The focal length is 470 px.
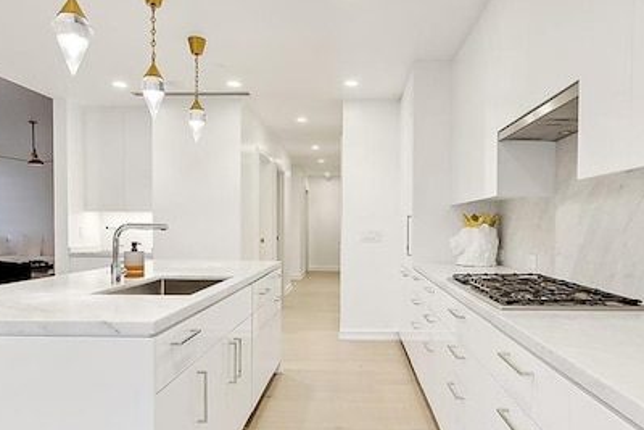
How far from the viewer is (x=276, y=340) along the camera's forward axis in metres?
3.58

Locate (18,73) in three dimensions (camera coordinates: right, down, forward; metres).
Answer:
(-2.78, -1.29, 4.50)

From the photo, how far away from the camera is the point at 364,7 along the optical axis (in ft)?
9.79

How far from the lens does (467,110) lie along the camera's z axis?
130 inches

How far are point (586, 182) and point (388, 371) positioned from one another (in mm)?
2245

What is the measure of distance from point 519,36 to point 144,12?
2308mm

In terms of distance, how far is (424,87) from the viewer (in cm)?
394

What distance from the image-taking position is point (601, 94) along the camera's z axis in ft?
4.85

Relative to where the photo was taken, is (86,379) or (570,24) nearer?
(86,379)

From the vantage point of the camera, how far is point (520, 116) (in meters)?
2.22

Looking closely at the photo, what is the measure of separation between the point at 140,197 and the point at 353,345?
3090mm

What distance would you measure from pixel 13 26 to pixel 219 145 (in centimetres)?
215

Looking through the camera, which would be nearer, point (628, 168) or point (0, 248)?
point (628, 168)

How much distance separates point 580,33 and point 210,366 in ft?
6.08

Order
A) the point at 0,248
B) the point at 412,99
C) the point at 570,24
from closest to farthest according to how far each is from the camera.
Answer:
1. the point at 570,24
2. the point at 412,99
3. the point at 0,248

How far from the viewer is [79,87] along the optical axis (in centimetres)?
498

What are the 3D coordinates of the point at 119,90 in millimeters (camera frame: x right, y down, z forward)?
(-2109, -1287, 5091)

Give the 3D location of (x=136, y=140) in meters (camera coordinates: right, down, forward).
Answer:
(-2.19, -0.86, 5.70)

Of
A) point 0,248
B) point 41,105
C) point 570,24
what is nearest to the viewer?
point 570,24

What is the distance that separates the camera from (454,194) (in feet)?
12.2

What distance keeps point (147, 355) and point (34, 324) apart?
34 cm

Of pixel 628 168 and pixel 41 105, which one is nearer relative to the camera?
pixel 628 168

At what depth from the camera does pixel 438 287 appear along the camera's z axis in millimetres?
2514
